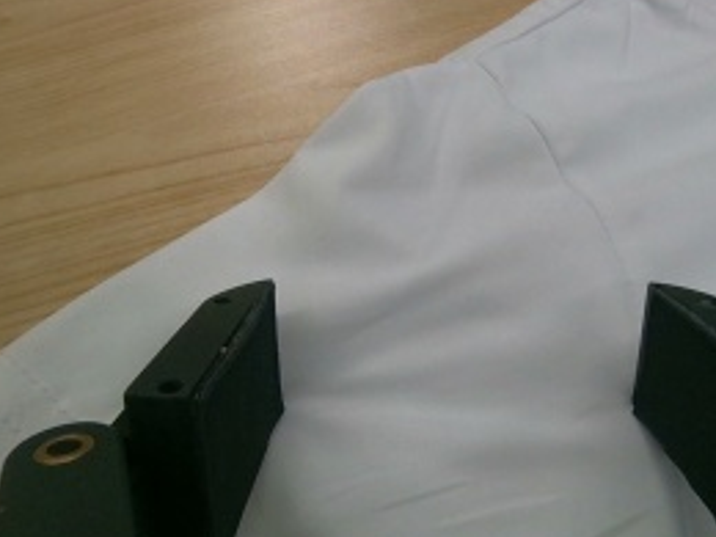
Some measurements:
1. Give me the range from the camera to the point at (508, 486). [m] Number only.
0.095
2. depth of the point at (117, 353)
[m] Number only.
0.098
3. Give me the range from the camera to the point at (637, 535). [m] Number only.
0.089
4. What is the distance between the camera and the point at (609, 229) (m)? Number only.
0.121
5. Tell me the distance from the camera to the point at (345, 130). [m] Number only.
0.136
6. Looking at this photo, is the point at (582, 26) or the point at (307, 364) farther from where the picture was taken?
point at (582, 26)
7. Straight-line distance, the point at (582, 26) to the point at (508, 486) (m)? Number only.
0.124
